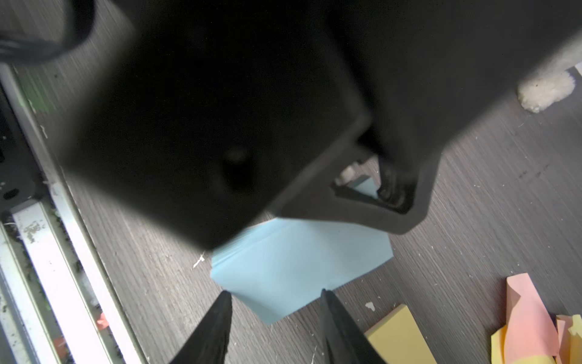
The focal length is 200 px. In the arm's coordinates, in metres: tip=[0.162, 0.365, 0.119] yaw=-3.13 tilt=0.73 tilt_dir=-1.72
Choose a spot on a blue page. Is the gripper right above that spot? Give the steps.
Blue page: at (288, 258)
Spot straight below the gripper: (281, 299)
Offset right in the picture: about 0.001 m
Offset up in the picture: about 0.018 m
Picture right, in the arm's axes = (cos(yaw), sin(yaw)) = (cos(-3.13), sin(-3.13)) = (-1.000, -0.012)
Picture up, in the arm's axes = (-sin(yaw), cos(yaw)) = (0.012, -1.000)
Move = offset right * picture right + offset up * picture up = 0.001 * (-1.000, -0.012) + 0.018 * (0.012, -1.000) = (-0.001, -0.018) m
Target = tip + move = (0.162, 0.365) + (-0.001, -0.018) = (0.161, 0.347) m
Length of the move = sqrt((-0.001)^2 + (-0.018)^2) = 0.018 m
Lined up (within 0.02 m)? 0.018 < 0.02, so yes
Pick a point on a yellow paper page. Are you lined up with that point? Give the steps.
Yellow paper page: at (395, 336)
Spot straight below the gripper: (281, 299)
Offset right in the picture: about 0.124 m
Offset up in the picture: about -0.056 m
Picture right, in the arm's axes = (cos(yaw), sin(yaw)) = (cos(-3.13), sin(-3.13)) = (-1.000, -0.012)
Picture up, in the arm's axes = (-sin(yaw), cos(yaw)) = (0.012, -1.000)
Move = offset right * picture right + offset up * picture up = 0.124 * (-1.000, -0.012) + (-0.056) * (0.012, -1.000) = (-0.125, 0.055) m
Target = tip + move = (0.162, 0.365) + (-0.125, 0.055) = (0.037, 0.420) m
Length of the move = sqrt((-0.125)^2 + 0.055^2) = 0.137 m
Lined up (within 0.02 m)? 0.137 >= 0.02, so no
